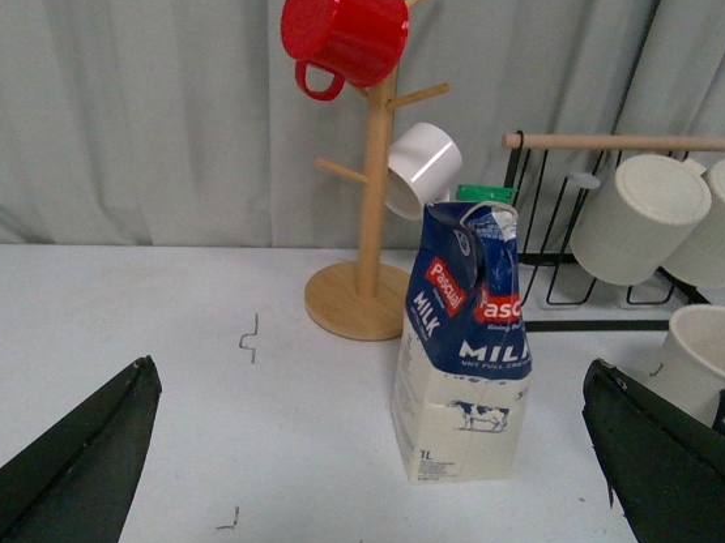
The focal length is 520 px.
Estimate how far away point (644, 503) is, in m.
0.084
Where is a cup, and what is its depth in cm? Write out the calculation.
Pixel: (344, 24)
Opposite edges: (281, 17), (398, 60)
Size in pixels = √((398 - 281)² + (60 - 17)²) = 125 px
Real size ≈ 9.0 cm
Depth = focal length × real size / size in pixels = 520 × 9.0 / 125 = 37.4 cm
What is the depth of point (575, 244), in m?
0.491
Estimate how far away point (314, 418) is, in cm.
41.6
